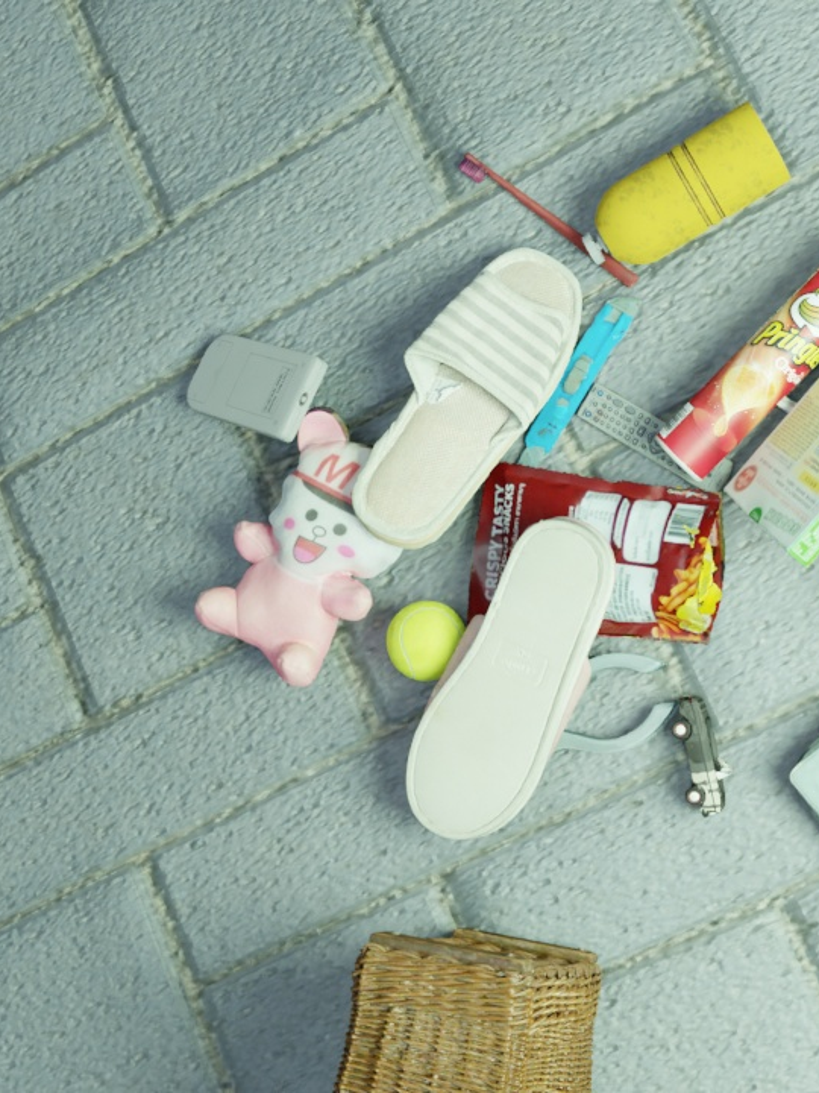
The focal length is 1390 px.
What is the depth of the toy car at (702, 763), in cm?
107.2
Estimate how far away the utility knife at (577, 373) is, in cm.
114.0
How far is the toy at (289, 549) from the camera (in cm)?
115.3
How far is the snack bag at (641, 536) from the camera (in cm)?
110.0
